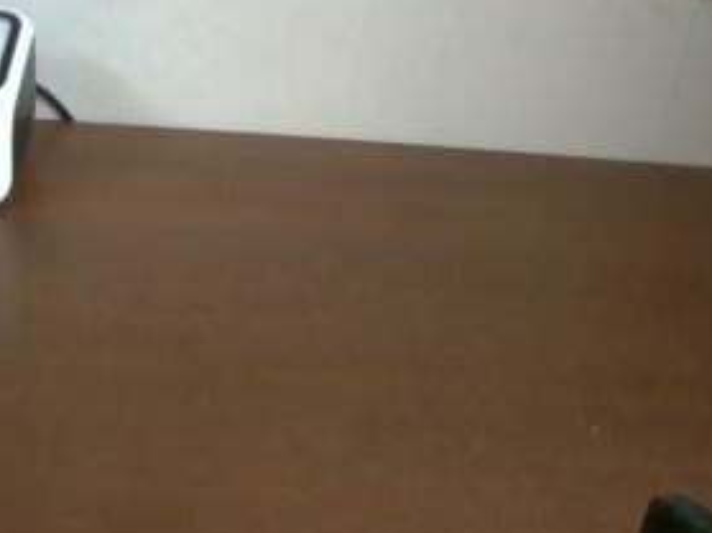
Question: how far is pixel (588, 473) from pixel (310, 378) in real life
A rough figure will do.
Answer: Around 123 millimetres.

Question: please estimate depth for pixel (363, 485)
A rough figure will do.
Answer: Around 335 millimetres.

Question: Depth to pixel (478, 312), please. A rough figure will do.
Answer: Around 455 millimetres.

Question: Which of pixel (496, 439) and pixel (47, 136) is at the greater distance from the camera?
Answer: Pixel (47, 136).

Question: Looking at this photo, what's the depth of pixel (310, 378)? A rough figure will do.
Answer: Around 385 millimetres.

